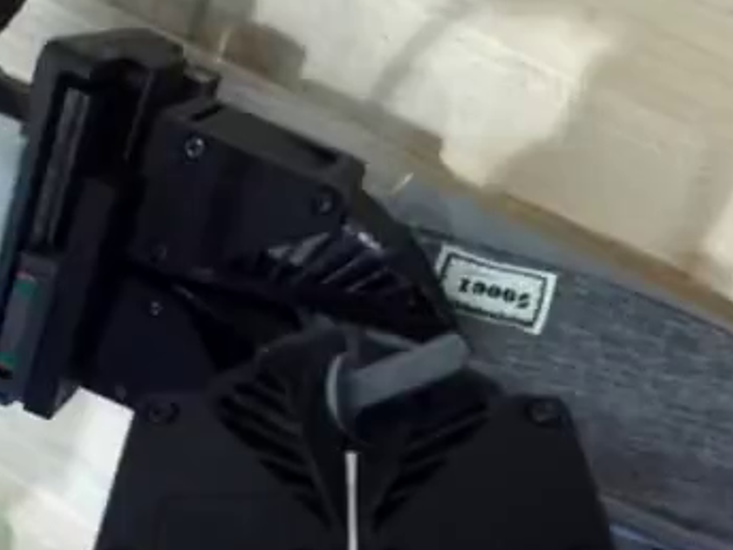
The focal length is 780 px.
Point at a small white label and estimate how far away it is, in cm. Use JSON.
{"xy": [499, 290], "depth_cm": 23.5}
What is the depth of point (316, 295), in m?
0.206
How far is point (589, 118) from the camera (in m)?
0.264
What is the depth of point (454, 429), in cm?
14.1
